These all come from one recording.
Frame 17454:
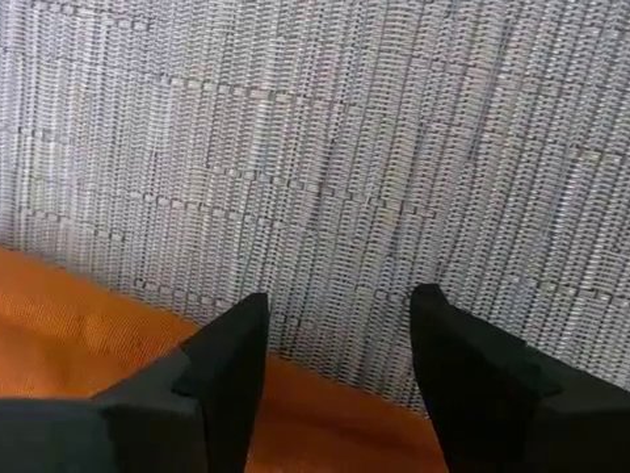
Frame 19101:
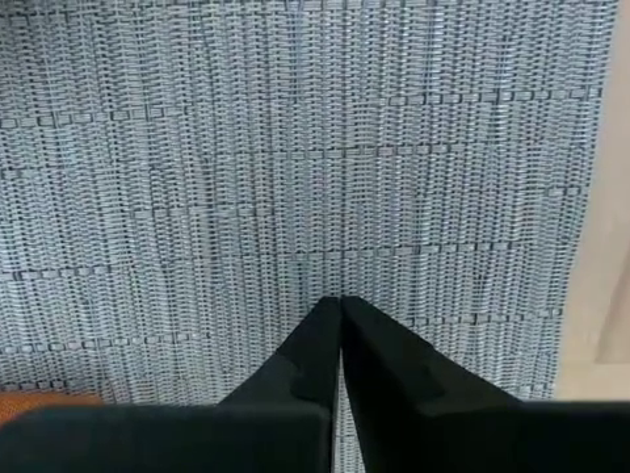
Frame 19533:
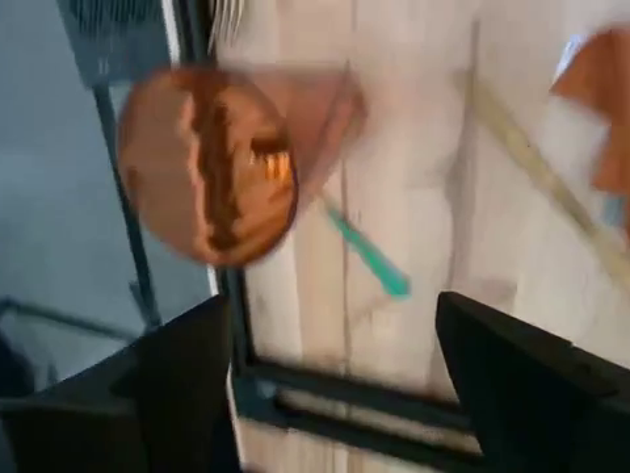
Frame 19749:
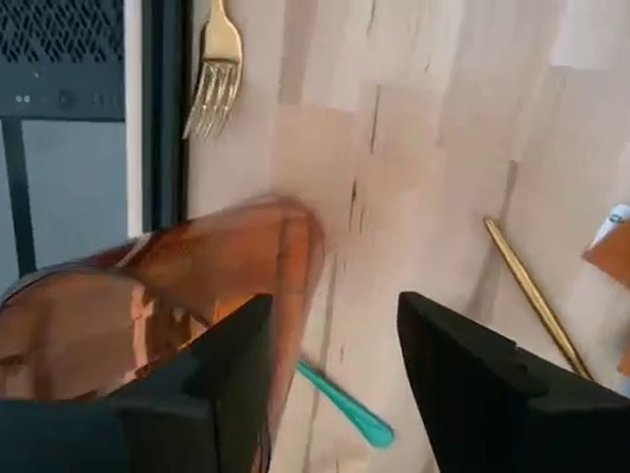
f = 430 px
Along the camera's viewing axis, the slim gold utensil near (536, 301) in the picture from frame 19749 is 23.1 centimetres out.
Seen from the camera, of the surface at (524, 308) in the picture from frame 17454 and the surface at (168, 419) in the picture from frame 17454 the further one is the surface at (524, 308) in the picture from frame 17454.
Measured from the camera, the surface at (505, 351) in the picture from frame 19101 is 11.8 centimetres away.
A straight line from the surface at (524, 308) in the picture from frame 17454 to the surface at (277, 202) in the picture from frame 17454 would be 6.4 centimetres long.
